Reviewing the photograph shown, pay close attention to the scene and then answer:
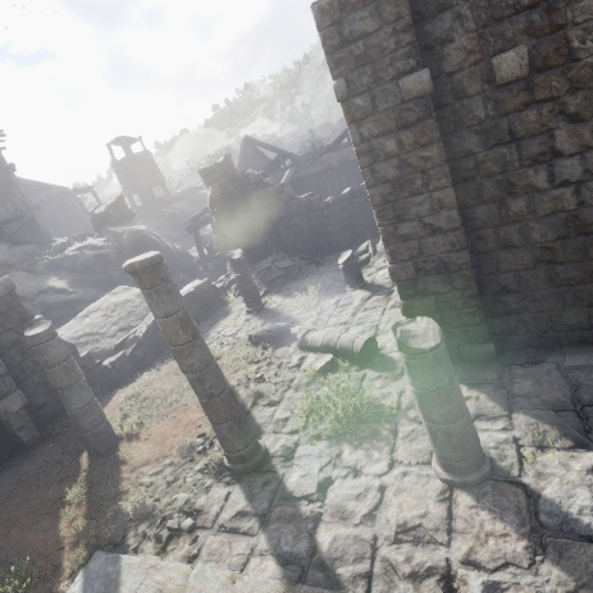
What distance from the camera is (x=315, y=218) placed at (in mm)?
18155

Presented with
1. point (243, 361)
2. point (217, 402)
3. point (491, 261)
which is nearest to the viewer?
point (217, 402)

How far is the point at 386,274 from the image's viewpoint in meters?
13.2

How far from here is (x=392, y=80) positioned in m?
5.93

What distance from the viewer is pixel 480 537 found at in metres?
4.93

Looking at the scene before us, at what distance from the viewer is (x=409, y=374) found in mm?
5225

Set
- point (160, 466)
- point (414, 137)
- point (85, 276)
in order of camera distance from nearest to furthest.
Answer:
point (414, 137) → point (160, 466) → point (85, 276)

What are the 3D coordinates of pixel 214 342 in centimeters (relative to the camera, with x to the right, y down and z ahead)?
(-266, 142, 1318)

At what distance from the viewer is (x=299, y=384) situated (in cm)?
910

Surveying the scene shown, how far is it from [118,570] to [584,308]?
26.2ft

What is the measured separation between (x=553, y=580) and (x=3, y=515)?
27.2ft

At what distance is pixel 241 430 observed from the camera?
6960 mm

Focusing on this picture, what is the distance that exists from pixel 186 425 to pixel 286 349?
3.29 metres

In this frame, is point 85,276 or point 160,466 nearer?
point 160,466

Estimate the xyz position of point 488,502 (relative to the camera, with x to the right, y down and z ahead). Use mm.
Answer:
(2262, 2418, 5271)

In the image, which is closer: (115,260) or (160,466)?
(160,466)

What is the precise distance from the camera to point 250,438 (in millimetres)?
7070

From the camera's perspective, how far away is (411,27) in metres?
5.55

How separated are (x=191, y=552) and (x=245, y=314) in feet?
30.4

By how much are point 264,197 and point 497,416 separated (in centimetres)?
1432

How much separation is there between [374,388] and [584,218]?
4.41 meters

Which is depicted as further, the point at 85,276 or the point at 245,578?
the point at 85,276

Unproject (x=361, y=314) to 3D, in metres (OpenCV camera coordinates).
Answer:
(1.71, 0.43, 11.18)
